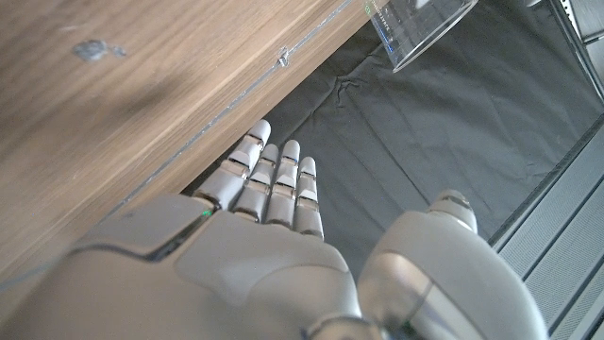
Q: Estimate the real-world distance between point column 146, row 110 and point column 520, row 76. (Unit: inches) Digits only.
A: 43.2
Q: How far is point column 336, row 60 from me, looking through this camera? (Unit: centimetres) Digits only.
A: 61.3
